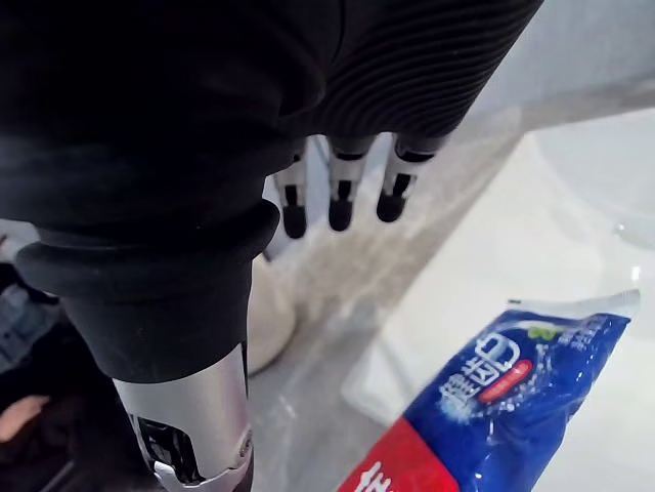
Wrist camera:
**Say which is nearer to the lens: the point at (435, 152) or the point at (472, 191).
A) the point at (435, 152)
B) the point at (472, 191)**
A

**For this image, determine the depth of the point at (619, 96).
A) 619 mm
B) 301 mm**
B

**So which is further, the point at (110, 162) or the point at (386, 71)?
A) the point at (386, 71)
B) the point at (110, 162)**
A

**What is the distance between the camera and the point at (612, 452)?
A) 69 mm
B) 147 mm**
B

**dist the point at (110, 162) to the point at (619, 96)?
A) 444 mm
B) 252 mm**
A

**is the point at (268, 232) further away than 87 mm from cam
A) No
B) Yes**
A

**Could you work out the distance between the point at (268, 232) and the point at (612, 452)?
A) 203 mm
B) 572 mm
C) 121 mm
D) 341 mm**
A

